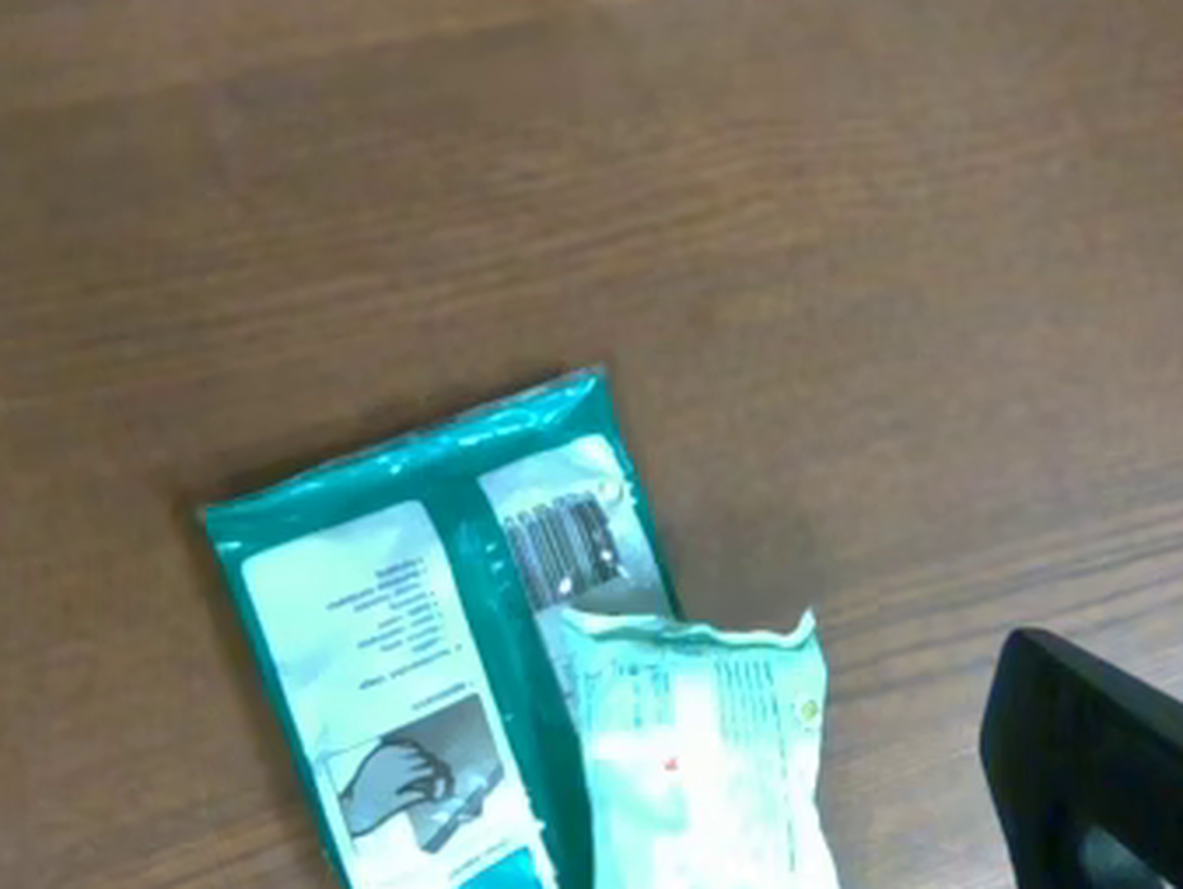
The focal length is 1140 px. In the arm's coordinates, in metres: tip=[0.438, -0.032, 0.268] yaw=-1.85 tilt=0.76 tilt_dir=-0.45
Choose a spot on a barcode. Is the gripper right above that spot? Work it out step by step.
Barcode: at (558, 537)
Going straight down, the gripper lands at: (288, 653)
Error right in the picture: about 0.084 m
Error up in the picture: about 0.037 m
Picture right, in the arm's axes = (cos(yaw), sin(yaw)) = (cos(-1.85), sin(-1.85)) = (-0.276, -0.961)
Picture up, in the arm's axes = (-sin(yaw), cos(yaw)) = (0.961, -0.276)
Move = error right * picture right + error up * picture up = 0.084 * (-0.276, -0.961) + 0.037 * (0.961, -0.276) = (0.012, -0.091) m
Target = tip + move = (0.438, -0.032) + (0.012, -0.091) = (0.450, -0.123) m
Distance to move = sqrt(0.012^2 + (-0.091)^2) = 0.092 m
Lined up (within 0.02 m)? 0.092 >= 0.02, so no
